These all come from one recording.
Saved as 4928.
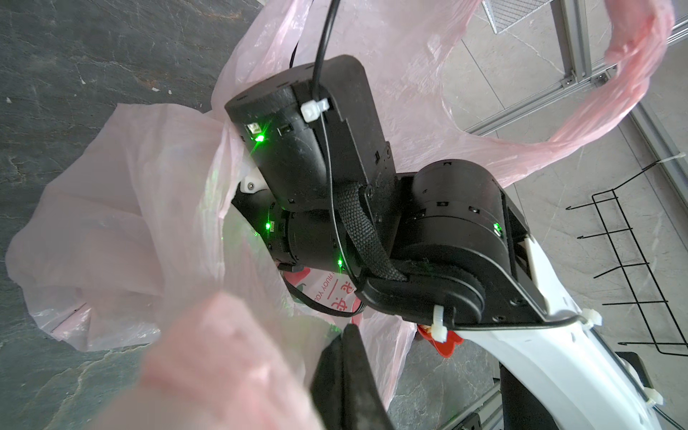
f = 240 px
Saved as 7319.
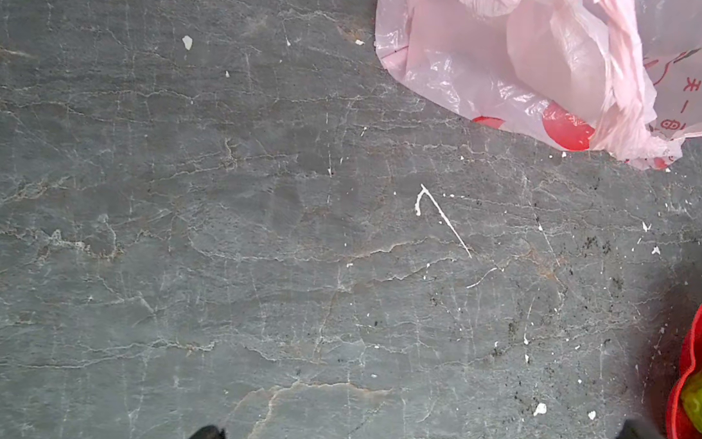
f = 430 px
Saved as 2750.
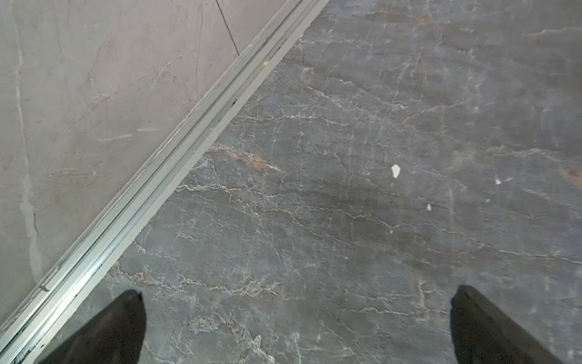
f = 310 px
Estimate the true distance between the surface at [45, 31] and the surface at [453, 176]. 31.1 centimeters
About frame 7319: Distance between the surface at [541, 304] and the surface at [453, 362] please 9.6 centimeters
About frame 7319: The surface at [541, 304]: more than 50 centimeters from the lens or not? no
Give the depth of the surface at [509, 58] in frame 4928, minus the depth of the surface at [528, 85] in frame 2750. 37.6 centimeters
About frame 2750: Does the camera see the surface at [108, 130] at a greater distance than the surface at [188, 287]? yes
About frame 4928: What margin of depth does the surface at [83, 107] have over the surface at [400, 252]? 11.4 centimeters
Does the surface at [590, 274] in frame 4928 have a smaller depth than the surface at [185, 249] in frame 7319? no
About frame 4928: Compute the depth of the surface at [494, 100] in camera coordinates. 75.3 centimeters
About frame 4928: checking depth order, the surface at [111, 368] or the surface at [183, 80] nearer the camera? the surface at [111, 368]
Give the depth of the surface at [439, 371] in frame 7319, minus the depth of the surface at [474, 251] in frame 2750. 10.9 centimeters
